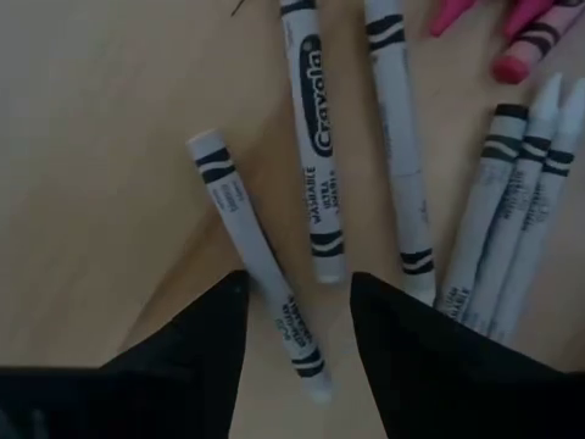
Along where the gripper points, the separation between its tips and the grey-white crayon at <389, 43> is 0.4 inches.
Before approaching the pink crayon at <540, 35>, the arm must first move 2.4 inches right and 2.6 inches up.
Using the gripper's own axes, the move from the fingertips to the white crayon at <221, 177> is 0.8 inches left, 1.3 inches up and 0.1 inches forward.
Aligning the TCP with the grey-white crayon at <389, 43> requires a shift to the right.
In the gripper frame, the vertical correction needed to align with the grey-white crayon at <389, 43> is 2.5 inches up.
